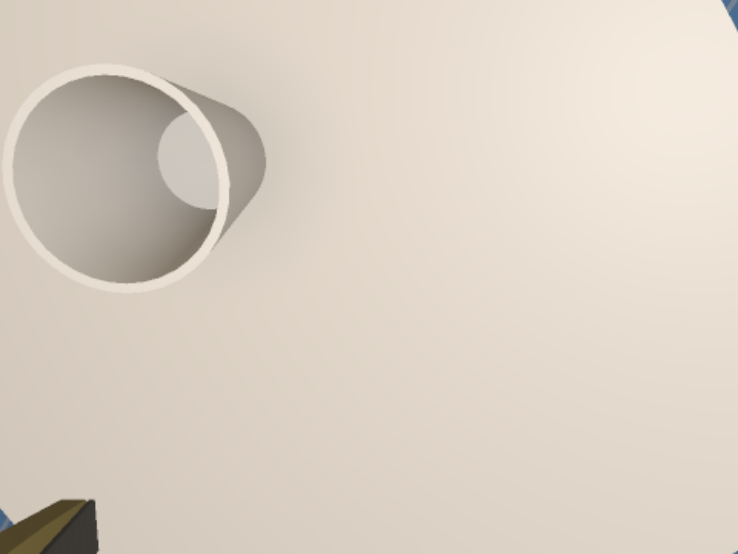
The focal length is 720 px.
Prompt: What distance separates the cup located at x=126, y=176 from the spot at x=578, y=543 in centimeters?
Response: 25.4 cm

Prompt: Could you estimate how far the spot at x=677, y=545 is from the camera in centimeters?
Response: 32.6 cm

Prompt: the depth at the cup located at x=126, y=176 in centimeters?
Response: 27.7 cm

